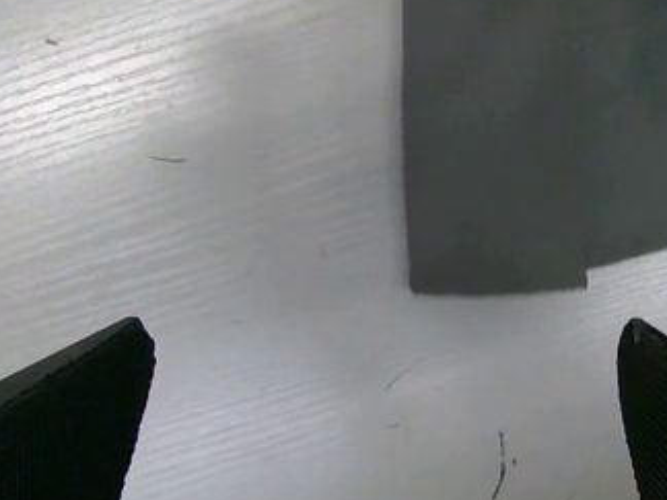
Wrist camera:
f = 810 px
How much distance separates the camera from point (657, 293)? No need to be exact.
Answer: Maybe 346 mm.
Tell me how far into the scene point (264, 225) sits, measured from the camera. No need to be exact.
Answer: I'd say 319 mm.
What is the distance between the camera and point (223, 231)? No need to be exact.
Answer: I'd estimate 317 mm.
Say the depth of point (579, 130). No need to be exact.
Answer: It's about 321 mm away.
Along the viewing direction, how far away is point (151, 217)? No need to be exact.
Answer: That's 313 mm.
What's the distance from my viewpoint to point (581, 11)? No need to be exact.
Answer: Maybe 310 mm.
